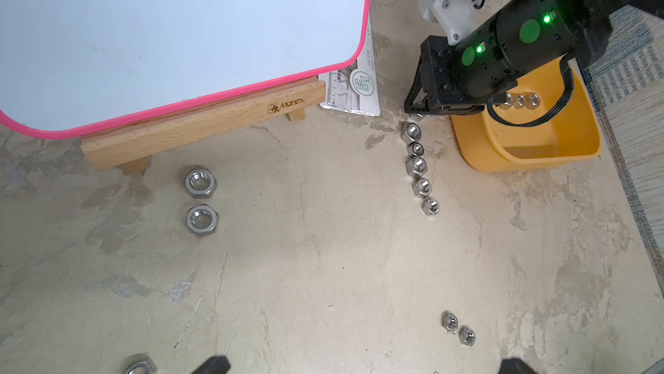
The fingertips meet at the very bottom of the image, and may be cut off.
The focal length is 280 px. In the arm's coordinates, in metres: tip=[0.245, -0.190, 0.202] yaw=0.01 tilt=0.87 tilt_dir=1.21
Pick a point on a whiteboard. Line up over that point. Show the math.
Whiteboard: at (107, 47)
Where the gripper would land: (289, 335)
Offset right in the image: about -0.137 m
Offset up in the image: about 0.162 m
Image right, in the arm's axes = (cos(yaw), sin(yaw)) = (cos(0.01), sin(0.01)) = (1.000, 0.010)
Image up, in the arm's axes = (-sin(yaw), cos(yaw)) = (-0.010, 1.000)
Move = offset right * image right + offset up * image up = -0.137 * (1.000, 0.010) + 0.162 * (-0.010, 1.000) = (-0.139, 0.161) m
Target = tip + move = (0.245, -0.190) + (-0.139, 0.161) = (0.106, -0.029) m
Distance to move = sqrt((-0.139)^2 + 0.161^2) = 0.213 m
Lined up to begin with (within 0.02 m)? 0.213 >= 0.02, so no
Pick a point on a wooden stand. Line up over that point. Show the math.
Wooden stand: at (124, 147)
Where the gripper would land: (289, 335)
Offset right in the image: about -0.131 m
Offset up in the image: about 0.119 m
Image right, in the arm's axes = (cos(yaw), sin(yaw)) = (cos(0.01), sin(0.01)) = (1.000, 0.010)
Image up, in the arm's axes = (-sin(yaw), cos(yaw)) = (-0.010, 1.000)
Move = offset right * image right + offset up * image up = -0.131 * (1.000, 0.010) + 0.119 * (-0.010, 1.000) = (-0.132, 0.118) m
Target = tip + move = (0.245, -0.190) + (-0.132, 0.118) = (0.113, -0.072) m
Distance to move = sqrt((-0.132)^2 + 0.118^2) = 0.177 m
Lined up to begin with (within 0.02 m)? 0.177 >= 0.02, so no
